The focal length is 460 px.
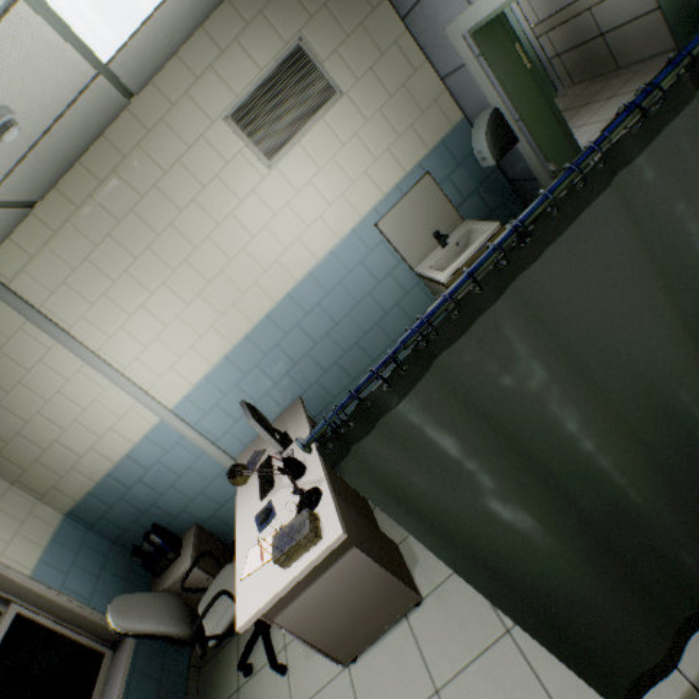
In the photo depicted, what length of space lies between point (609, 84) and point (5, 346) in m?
7.89

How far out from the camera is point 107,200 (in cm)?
342

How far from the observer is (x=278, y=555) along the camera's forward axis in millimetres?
2465

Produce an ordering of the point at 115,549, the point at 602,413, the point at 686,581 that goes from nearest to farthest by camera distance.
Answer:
the point at 602,413, the point at 686,581, the point at 115,549

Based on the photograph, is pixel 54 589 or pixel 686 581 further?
pixel 54 589

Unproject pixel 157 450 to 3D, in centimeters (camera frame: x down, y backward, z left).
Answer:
(91, -403, 171)

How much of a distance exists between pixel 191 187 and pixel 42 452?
2.52m

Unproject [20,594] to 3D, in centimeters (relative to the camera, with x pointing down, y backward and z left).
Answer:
(178, -322, 238)

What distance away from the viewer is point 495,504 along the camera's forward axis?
4.06 feet

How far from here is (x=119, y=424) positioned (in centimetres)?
389

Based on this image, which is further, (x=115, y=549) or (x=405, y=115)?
(x=115, y=549)

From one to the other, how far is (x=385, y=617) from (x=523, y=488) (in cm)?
198

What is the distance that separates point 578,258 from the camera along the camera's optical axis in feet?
3.73

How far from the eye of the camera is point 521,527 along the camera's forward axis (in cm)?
128

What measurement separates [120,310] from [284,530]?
7.29ft

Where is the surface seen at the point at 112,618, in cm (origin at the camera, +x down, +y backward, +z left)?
(172, -283, 151)

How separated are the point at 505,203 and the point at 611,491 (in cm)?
327

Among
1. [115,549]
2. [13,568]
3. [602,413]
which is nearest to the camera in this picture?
[602,413]

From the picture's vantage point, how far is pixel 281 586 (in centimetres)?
242

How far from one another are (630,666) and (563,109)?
7759 millimetres

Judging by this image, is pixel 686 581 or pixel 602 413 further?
pixel 686 581

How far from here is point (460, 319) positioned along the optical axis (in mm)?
1086

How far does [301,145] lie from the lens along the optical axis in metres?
3.61
